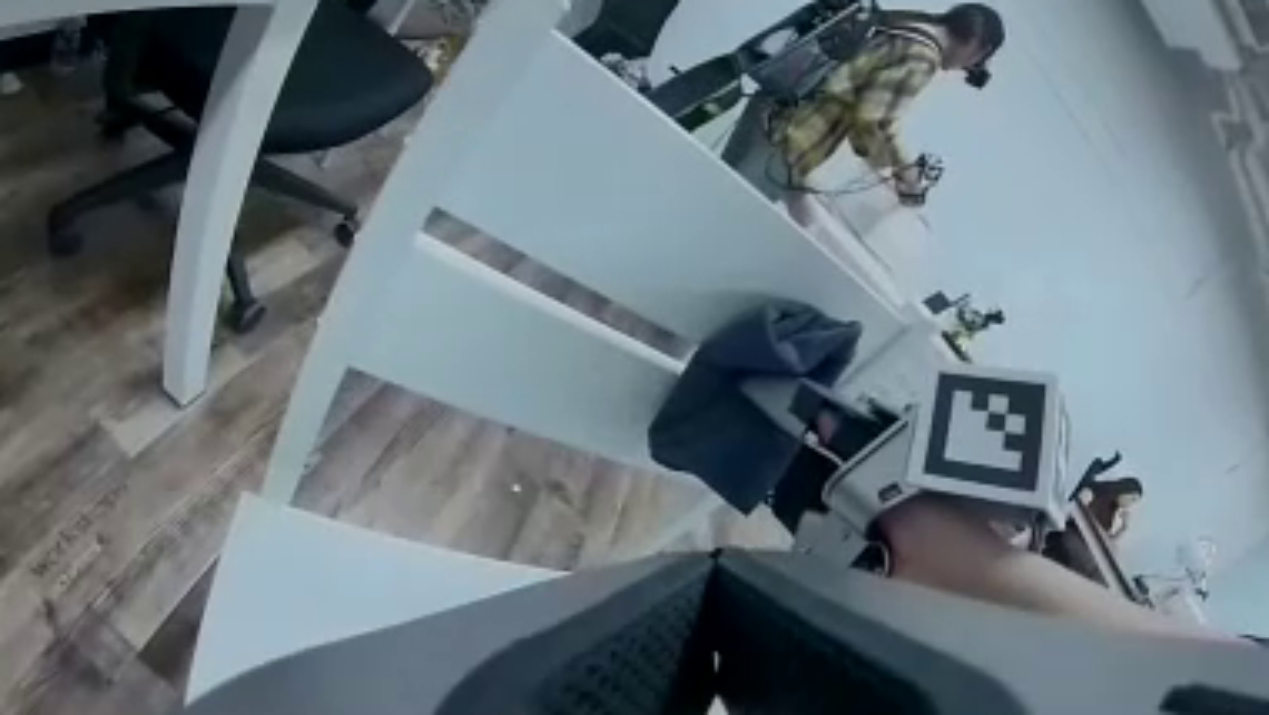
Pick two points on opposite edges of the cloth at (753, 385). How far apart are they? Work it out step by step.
Actual size ≈ 13.6 cm
Opposite edges: (698, 479), (803, 304)
Size in the image = sqrt((803 - 698)^2 + (479 - 304)^2) = 204 px
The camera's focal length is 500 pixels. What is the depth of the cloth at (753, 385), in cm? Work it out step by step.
Distance = focal length * actual size / size in the image = 500 * 13.6 / 204 = 33.3 cm
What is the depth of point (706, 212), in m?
0.267
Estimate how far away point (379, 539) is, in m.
0.362
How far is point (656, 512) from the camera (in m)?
1.209
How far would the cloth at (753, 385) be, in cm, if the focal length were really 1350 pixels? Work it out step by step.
Distance = focal length * actual size / size in the image = 1350 * 13.6 / 204 = 90.0 cm
